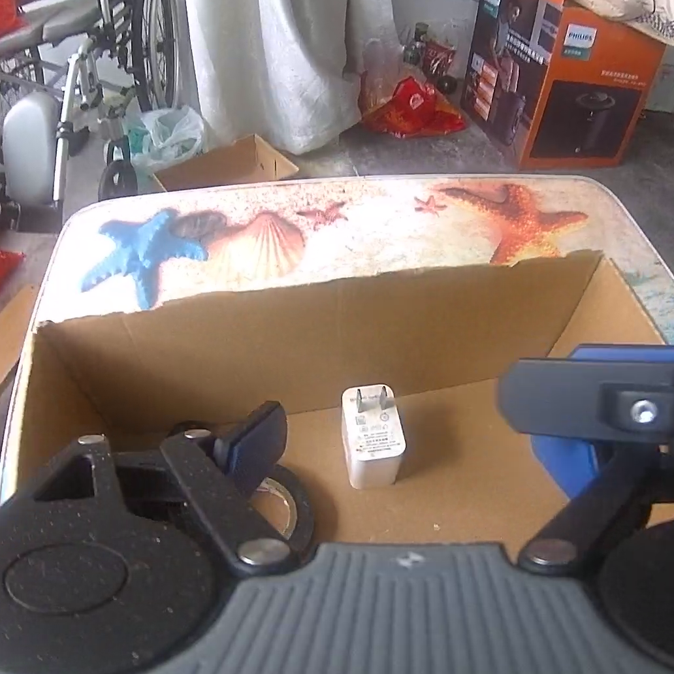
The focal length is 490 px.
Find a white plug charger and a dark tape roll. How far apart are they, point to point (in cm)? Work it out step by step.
White plug charger: at (372, 436), depth ≈ 24.9 cm
Dark tape roll: at (290, 496), depth ≈ 25.3 cm
Offset across the image ≈ 6.1 cm
Depth offset = 25.3 − 24.9 = 0.4 cm
Straight-line distance = √(offset across the image² + depth offset²) = √(6.1² + 0.4²) = 6.1 cm
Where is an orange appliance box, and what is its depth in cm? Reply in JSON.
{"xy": [561, 72], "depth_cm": 119.2}
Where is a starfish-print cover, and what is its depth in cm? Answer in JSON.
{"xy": [353, 223], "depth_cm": 43.9}
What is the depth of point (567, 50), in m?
1.143
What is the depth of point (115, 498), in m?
0.067
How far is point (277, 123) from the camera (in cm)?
123.2
